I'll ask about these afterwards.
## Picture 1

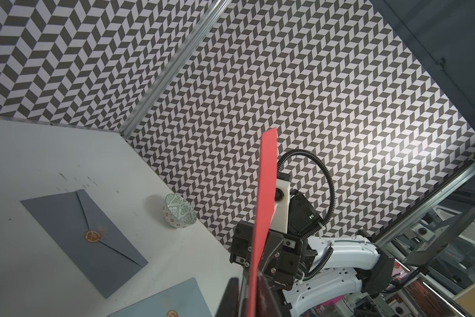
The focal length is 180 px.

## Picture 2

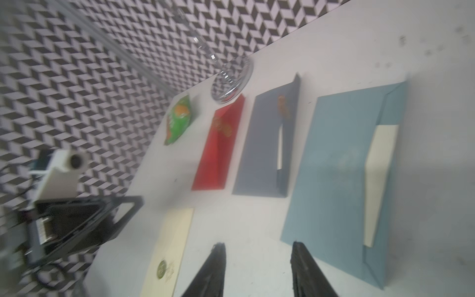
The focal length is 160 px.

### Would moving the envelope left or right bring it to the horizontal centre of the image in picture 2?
left

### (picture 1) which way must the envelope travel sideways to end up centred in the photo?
right

